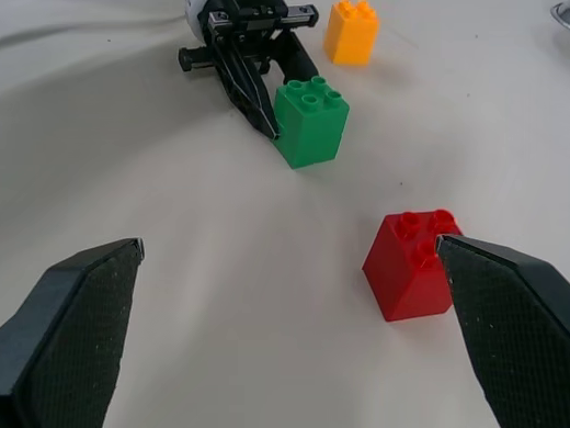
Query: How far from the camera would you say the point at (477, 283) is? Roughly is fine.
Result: 3 in
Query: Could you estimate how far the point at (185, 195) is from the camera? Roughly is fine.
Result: 9 in
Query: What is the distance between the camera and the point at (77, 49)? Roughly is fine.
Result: 13 in
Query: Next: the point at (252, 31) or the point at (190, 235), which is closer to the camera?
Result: the point at (190, 235)
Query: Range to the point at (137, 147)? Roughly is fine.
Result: 10 in
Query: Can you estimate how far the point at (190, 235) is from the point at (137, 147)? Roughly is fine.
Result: 3 in
